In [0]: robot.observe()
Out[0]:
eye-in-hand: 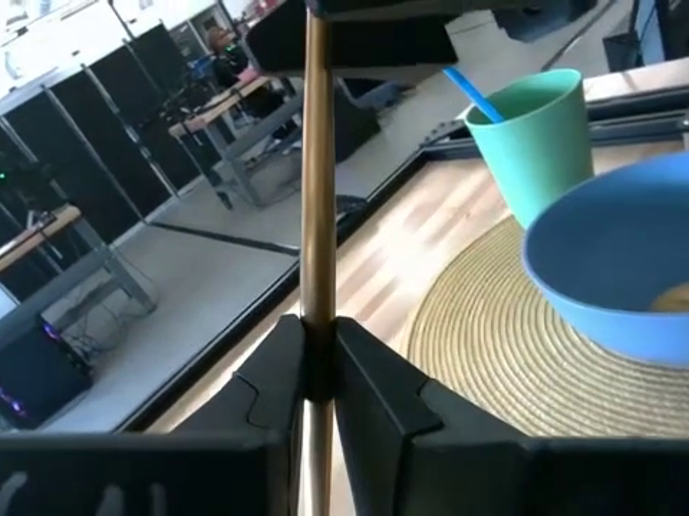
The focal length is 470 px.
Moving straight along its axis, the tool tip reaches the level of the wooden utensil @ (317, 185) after 8 mm.
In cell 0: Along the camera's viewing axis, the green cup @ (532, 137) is 344 mm out.
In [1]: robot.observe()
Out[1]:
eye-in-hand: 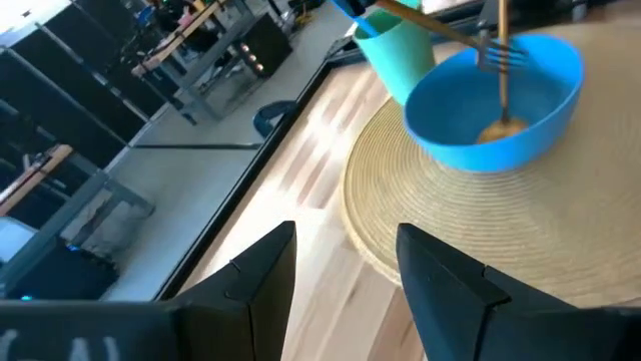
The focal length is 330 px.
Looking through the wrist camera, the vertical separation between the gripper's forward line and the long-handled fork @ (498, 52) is 68 mm up.
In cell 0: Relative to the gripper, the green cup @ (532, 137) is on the right.
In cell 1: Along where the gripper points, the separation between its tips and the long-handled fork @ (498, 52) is 233 mm.
